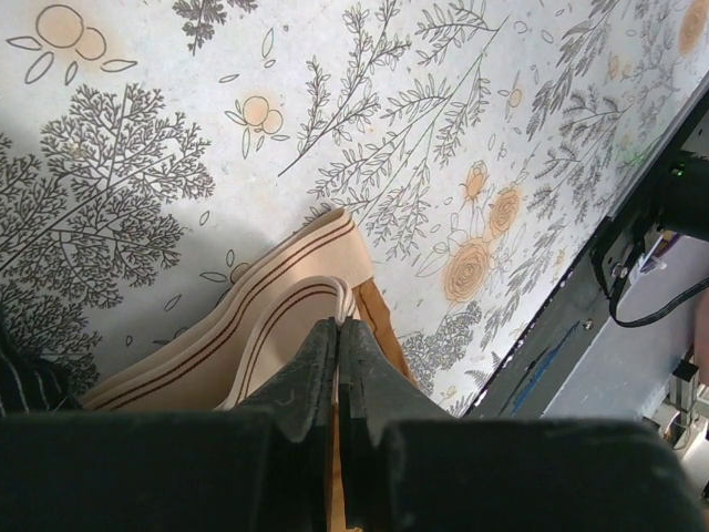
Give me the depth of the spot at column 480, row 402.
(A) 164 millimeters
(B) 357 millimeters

B

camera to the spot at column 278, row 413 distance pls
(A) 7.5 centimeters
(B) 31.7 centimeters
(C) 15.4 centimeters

A

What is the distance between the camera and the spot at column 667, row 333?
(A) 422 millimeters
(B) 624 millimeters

B

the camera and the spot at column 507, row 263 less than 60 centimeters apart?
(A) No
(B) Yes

B

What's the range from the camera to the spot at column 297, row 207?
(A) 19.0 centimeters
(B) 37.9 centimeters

A

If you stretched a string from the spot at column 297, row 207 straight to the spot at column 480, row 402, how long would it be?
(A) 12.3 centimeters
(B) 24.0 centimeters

B

